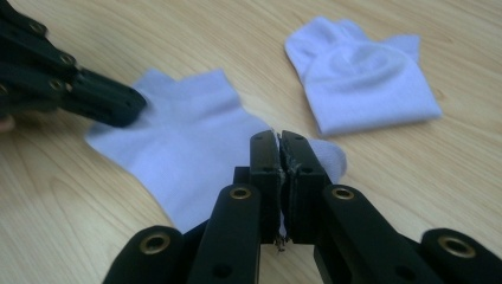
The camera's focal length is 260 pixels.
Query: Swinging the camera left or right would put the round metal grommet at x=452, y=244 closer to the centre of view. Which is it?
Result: right
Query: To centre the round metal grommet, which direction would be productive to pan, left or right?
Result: right
